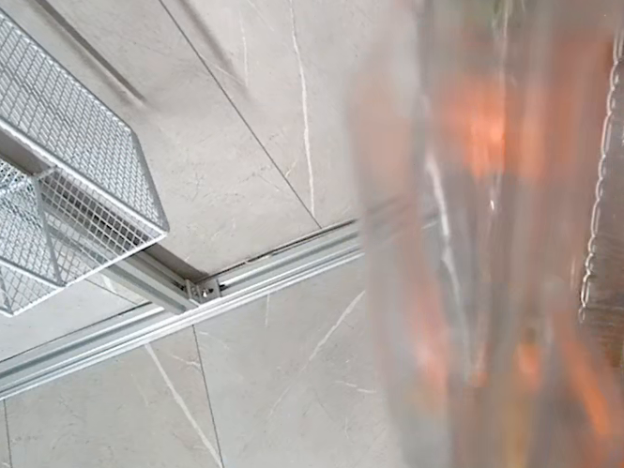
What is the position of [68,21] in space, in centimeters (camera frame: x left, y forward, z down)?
(15.5, 50.0, -13.6)

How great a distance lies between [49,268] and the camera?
55.2cm

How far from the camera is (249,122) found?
2.066 feet

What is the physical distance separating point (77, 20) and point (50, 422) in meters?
0.585

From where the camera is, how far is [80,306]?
2.874ft

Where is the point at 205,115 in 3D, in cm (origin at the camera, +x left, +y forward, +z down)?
(8.5, 61.2, -9.7)

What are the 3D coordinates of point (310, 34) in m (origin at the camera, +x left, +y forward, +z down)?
(-0.005, 0.548, -0.154)

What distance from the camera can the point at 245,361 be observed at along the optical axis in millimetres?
867

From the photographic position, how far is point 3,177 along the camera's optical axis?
58.1cm

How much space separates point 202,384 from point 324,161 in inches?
13.20

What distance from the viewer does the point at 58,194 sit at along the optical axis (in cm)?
57.9

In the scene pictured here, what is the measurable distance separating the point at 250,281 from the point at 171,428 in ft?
0.637

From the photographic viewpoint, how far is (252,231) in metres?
0.814

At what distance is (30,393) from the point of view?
953 millimetres

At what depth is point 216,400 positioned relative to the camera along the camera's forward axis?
0.863 m
